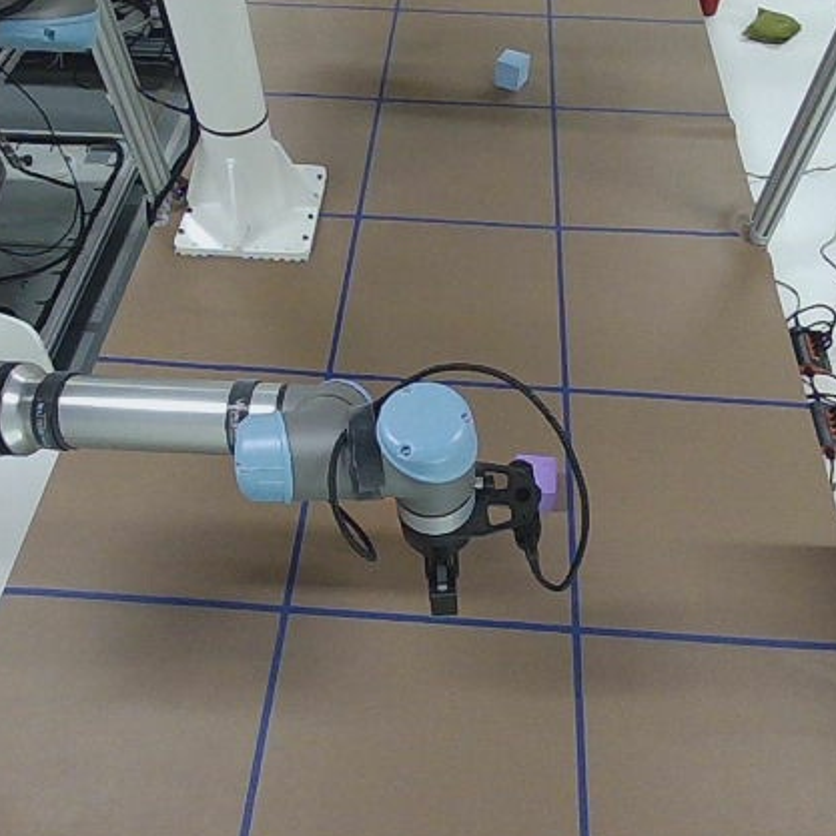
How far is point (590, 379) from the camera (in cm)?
125.1
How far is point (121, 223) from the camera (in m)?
2.637
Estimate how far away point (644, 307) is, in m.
1.342
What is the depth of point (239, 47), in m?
1.161
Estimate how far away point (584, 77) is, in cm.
176.8
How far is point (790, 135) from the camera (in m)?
1.272
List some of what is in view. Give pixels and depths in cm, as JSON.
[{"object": "green bean bag", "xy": [772, 27], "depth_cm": 203.6}]
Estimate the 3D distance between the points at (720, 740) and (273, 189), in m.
1.155
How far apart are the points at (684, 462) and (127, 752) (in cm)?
87.5
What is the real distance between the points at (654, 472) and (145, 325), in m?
0.897
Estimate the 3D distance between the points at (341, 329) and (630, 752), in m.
0.794
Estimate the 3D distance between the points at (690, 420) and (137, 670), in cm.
89.8
